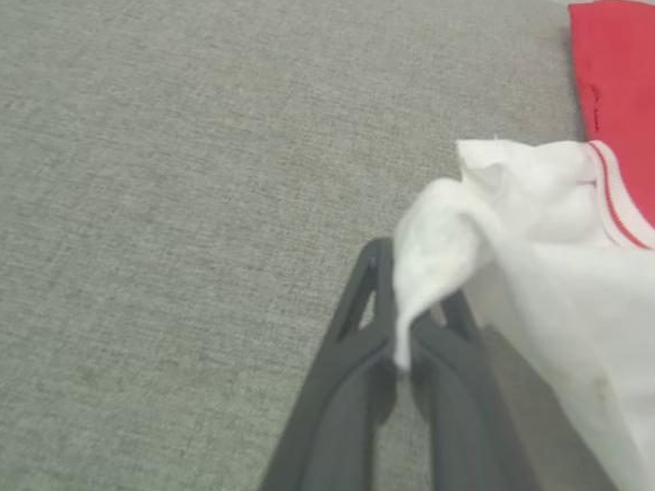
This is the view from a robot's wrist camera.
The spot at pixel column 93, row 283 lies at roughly 0.164 meters from the camera.
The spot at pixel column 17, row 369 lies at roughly 0.149 meters from the camera.
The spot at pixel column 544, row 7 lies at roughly 0.324 meters from the camera.
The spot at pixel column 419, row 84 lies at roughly 0.238 meters from the camera.
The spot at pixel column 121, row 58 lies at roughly 0.227 meters from the camera.
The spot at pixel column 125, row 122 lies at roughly 0.204 meters from the camera.
